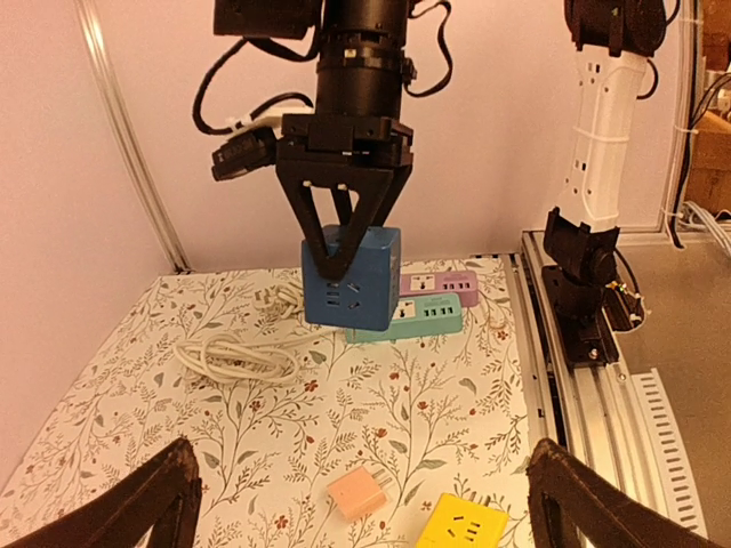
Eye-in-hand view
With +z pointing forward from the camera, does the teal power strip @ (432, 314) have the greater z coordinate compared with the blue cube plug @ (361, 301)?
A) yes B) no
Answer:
A
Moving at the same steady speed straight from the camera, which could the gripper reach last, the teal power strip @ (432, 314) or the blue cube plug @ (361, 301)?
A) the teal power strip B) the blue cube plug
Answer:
A
